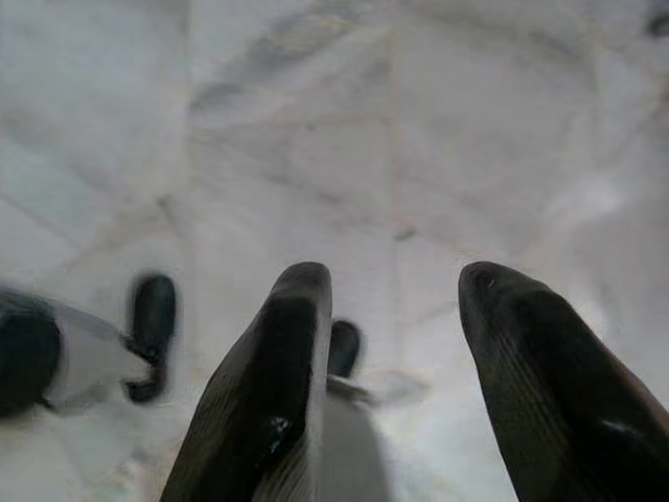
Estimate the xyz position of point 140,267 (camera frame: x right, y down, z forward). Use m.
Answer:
(-0.299, 0.039, 0.665)

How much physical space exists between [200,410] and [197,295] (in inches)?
25.04

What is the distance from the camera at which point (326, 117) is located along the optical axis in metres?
0.657

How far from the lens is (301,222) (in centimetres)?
66.1

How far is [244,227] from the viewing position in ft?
2.181

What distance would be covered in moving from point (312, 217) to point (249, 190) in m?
0.107

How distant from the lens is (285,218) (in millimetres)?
663

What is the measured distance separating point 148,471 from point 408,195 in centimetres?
58.6

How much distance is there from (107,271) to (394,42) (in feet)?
1.900

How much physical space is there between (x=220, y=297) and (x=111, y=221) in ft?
0.687

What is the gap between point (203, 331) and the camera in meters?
0.665

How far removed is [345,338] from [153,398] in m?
0.304

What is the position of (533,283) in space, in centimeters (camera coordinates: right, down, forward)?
(3.9, 0.8, 8.1)

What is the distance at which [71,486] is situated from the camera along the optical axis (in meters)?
0.651

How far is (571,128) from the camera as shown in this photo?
70.9cm

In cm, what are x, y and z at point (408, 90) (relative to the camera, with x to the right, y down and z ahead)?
(12.2, -23.8, 66.1)

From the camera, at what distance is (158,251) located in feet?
2.180

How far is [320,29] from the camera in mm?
654
